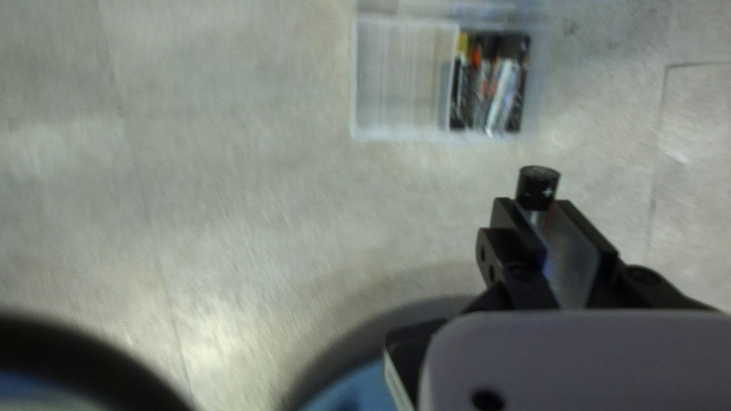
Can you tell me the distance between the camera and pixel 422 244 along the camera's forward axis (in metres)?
0.248

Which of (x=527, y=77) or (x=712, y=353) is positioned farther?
(x=527, y=77)

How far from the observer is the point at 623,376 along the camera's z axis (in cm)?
6.5

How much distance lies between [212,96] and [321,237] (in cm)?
9.9

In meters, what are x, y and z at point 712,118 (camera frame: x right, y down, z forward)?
(0.216, -0.051, 0.247)

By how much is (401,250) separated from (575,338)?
0.576 ft

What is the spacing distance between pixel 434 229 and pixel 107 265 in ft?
0.628

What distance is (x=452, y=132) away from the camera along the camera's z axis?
20.3 centimetres

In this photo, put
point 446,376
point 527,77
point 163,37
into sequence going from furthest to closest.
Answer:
point 527,77, point 163,37, point 446,376

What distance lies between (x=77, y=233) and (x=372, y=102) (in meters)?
0.179

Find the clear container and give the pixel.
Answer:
[404, 83]

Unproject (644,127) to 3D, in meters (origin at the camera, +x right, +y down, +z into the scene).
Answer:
(0.172, -0.045, 0.244)

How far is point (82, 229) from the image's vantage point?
223mm

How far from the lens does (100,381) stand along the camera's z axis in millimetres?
248

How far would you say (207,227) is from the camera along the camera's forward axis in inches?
9.07

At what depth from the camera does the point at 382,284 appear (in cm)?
25.2

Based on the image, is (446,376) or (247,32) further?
(247,32)

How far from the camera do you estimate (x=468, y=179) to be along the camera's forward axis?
9.46 inches
